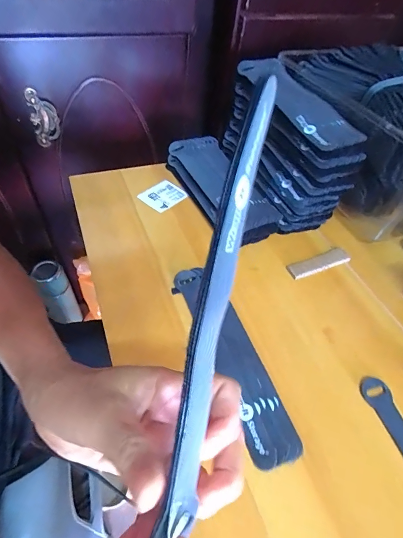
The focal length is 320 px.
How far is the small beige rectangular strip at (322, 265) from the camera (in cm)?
38.7
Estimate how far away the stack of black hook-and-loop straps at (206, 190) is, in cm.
44.0
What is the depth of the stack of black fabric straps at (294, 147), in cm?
43.3
